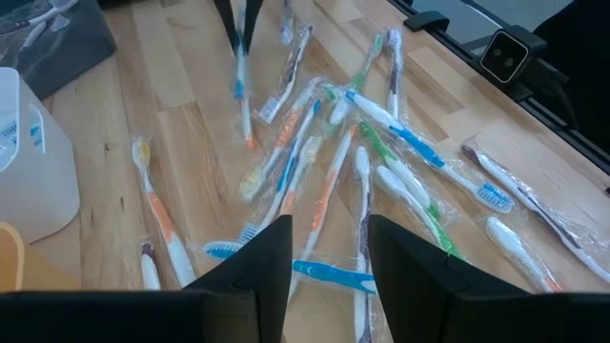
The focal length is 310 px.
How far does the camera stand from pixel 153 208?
0.268 metres

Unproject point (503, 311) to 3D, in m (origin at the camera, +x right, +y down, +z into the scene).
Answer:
(0.029, 0.020, 0.045)

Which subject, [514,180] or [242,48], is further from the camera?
[242,48]

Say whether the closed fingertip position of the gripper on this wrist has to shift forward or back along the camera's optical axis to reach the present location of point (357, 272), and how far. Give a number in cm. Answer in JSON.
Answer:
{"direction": "forward", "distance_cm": 11.0}

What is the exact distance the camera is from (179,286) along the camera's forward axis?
0.761 ft

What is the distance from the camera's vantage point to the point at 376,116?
0.303 meters

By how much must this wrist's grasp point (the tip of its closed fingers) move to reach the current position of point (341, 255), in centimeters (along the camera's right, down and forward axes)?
(1.7, 4.4, 13.1)

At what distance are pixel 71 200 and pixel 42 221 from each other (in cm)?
2.7

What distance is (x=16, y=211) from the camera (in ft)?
0.738

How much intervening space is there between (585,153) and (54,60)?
588mm

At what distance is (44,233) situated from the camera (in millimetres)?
256

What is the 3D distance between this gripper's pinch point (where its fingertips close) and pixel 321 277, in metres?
0.122

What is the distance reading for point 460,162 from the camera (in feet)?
0.908

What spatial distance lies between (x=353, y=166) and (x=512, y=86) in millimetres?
210

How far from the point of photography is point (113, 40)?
1.371 ft

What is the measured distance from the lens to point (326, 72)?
0.374 meters

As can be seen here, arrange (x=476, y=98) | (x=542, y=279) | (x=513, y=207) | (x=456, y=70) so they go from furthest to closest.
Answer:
(x=456, y=70) > (x=476, y=98) > (x=513, y=207) > (x=542, y=279)

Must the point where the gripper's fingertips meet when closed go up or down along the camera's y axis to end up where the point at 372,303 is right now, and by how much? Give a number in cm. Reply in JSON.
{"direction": "down", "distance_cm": 7.2}

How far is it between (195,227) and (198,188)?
4.0 centimetres

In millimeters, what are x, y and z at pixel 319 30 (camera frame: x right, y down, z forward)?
(18, -201, 428)

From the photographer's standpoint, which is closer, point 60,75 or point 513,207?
point 513,207

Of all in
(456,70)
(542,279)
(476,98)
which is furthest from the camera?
(456,70)

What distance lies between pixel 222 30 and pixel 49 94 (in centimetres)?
23.0

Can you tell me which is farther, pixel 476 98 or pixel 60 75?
pixel 60 75

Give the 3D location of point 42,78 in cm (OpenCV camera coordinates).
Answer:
(-31.4, -11.4, 36.2)

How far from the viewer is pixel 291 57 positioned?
0.390m

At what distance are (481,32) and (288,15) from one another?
6.474ft
